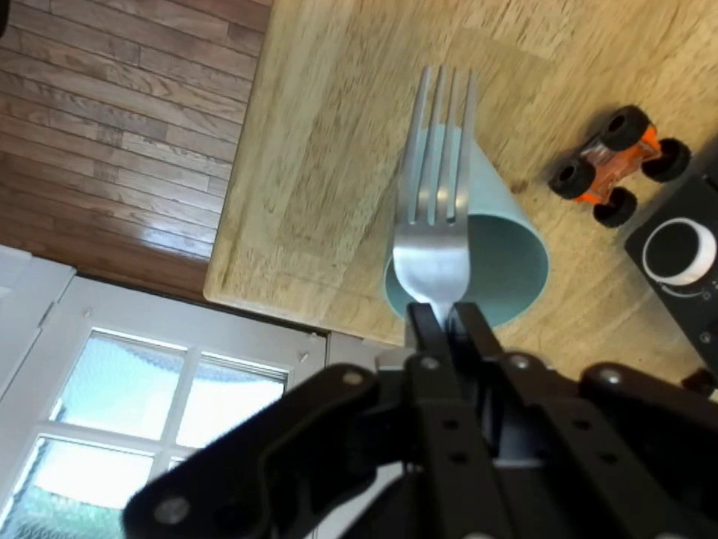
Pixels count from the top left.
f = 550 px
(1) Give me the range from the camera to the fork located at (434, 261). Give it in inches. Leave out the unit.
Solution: 7.6
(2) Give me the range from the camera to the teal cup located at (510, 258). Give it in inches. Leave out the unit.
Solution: 12.8
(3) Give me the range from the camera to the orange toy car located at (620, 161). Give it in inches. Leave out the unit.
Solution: 13.8
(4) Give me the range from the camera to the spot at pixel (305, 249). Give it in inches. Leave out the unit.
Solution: 17.9
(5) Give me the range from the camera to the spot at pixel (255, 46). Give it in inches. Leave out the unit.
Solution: 49.8
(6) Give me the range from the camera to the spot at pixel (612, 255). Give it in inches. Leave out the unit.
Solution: 17.9
